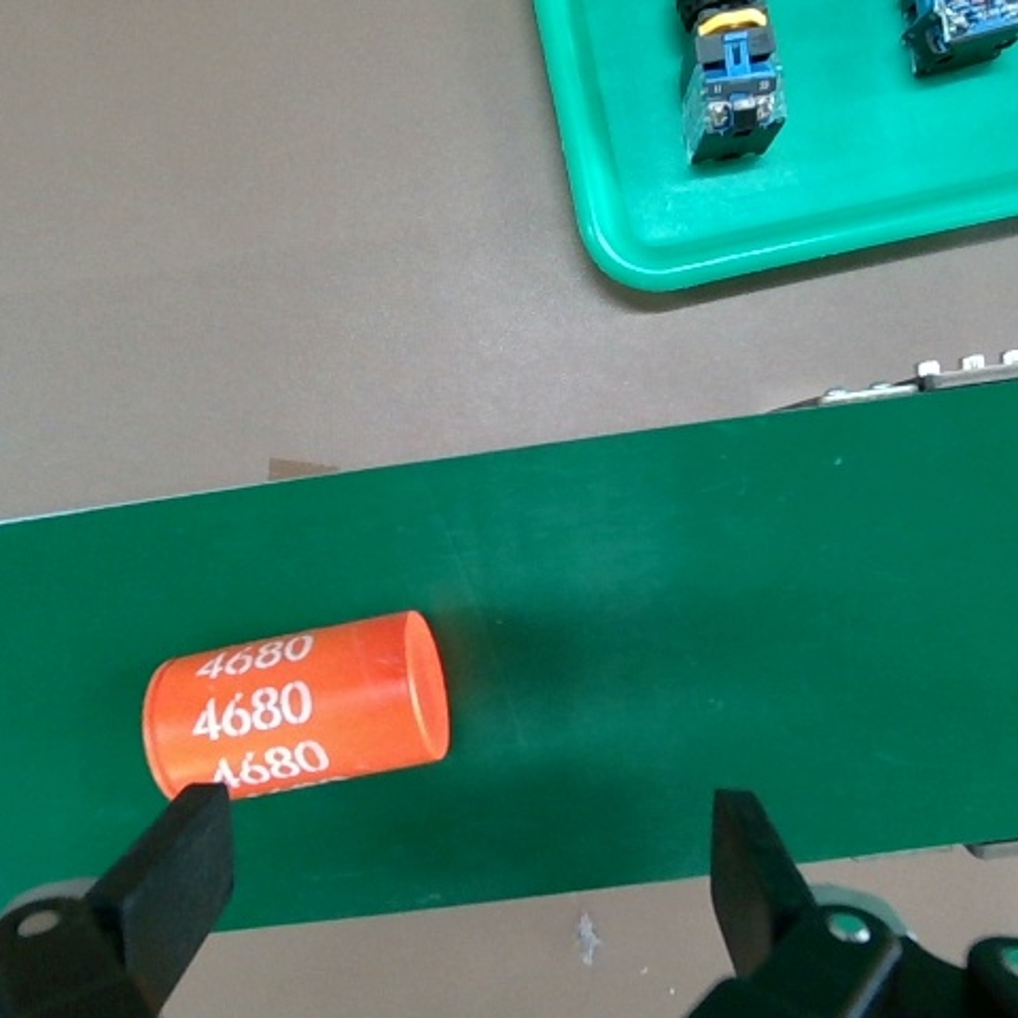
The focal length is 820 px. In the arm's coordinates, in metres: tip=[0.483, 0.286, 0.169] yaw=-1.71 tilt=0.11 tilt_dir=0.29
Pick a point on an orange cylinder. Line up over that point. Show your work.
Orange cylinder: at (295, 705)
Going straight down, the gripper lands at: (511, 690)
Error right in the image: about -0.059 m
Error up in the image: about 0.004 m
Image right, in the arm's axes = (cos(yaw), sin(yaw)) = (cos(-1.71), sin(-1.71)) = (-0.139, -0.990)
Image up, in the arm's axes = (-sin(yaw), cos(yaw)) = (0.990, -0.139)
Move = error right * image right + error up * image up = -0.059 * (-0.139, -0.990) + 0.004 * (0.990, -0.139) = (0.012, 0.058) m
New position = tip + move = (0.483, 0.286) + (0.012, 0.058) = (0.495, 0.344) m
Length of the move = sqrt(0.012^2 + 0.058^2) = 0.059 m
Already lined up (within 0.02 m)? 0.059 >= 0.02, so no
